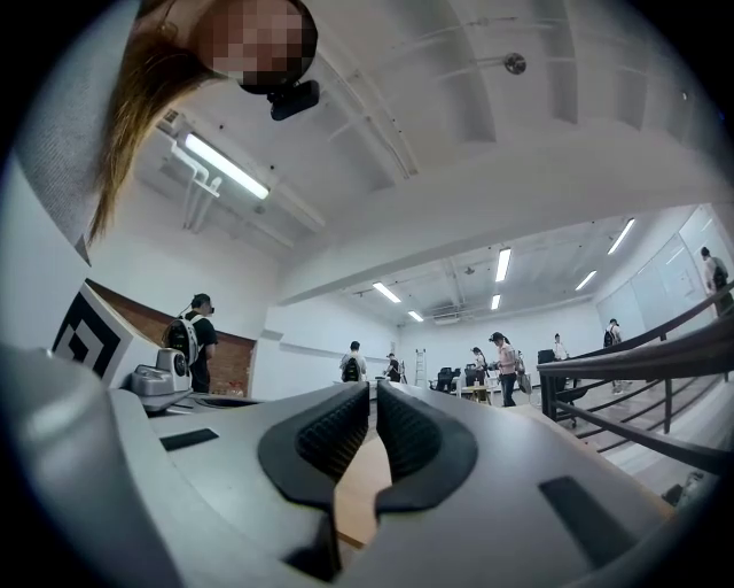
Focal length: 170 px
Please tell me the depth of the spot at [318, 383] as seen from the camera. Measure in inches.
Roughly 144.4 in from the viewpoint.
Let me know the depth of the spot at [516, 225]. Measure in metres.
Depth: 1.275 m.
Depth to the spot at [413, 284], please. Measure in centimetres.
The depth is 501.1 cm.
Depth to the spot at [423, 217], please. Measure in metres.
1.834 m.
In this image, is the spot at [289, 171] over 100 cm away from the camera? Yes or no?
Yes.
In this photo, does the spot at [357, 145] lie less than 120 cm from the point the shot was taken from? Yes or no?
No.
